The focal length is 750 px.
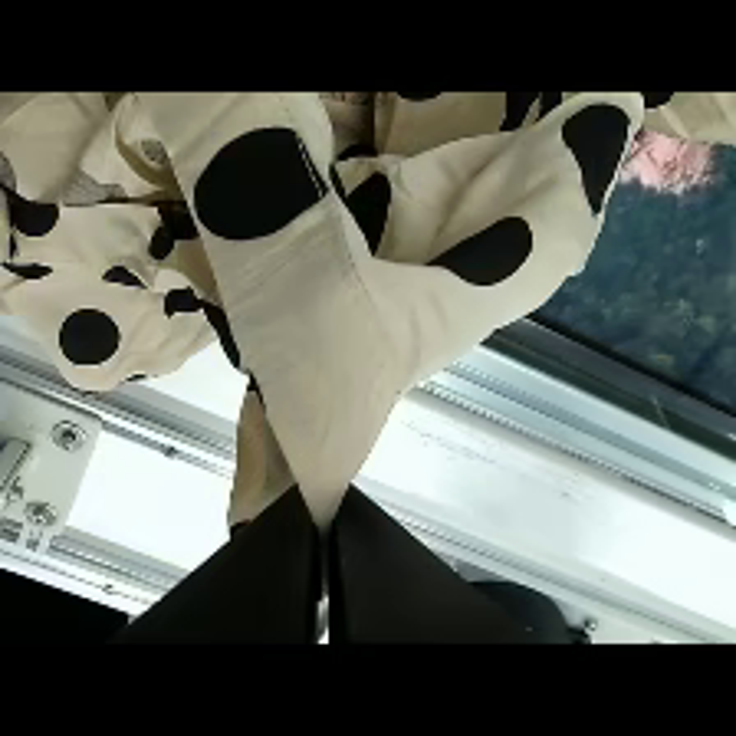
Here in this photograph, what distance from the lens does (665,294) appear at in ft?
1.230

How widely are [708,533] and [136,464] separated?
0.347m

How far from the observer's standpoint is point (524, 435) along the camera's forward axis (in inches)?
16.87

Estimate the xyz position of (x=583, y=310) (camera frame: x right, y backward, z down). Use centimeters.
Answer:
(13.5, -38.4, -5.0)

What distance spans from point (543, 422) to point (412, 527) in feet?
0.344

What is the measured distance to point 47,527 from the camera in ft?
1.596

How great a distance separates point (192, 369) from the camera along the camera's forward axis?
16.44 inches

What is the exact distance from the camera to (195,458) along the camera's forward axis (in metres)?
0.452

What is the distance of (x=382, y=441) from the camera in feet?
1.426

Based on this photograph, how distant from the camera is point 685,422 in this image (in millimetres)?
417

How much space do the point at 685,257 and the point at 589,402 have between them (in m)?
0.090

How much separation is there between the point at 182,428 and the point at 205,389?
3.2cm

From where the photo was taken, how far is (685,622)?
0.494 metres

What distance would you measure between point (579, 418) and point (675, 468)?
0.219 ft

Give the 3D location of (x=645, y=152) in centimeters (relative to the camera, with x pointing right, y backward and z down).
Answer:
(14.5, -33.6, -11.3)

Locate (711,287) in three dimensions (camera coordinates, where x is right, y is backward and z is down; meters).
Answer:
(0.192, -0.371, -0.059)

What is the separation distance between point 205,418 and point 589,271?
222mm

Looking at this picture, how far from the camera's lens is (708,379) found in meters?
0.401
